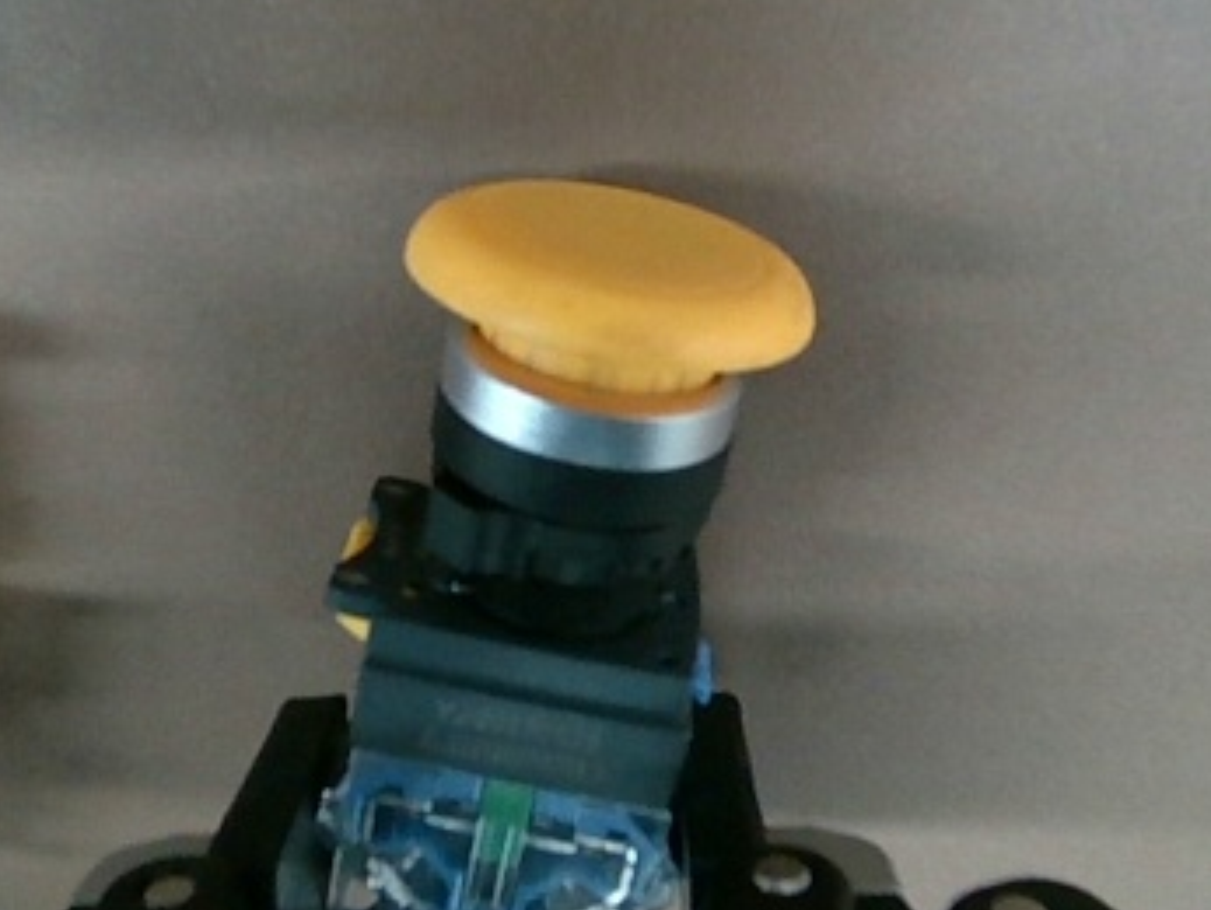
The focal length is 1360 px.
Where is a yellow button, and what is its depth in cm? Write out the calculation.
Pixel: (624, 288)
Edges: (406, 253), (813, 321)
Size in the image = √((813 − 406)² + (321 − 253)²) = 413 px
Physical size ≈ 4.1 cm
Depth = focal length × physical size / size in the image = 1360 × 4.1 / 413 = 13.5 cm
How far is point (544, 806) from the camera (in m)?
0.138
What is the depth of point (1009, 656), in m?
0.161
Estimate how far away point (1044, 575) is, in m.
0.158
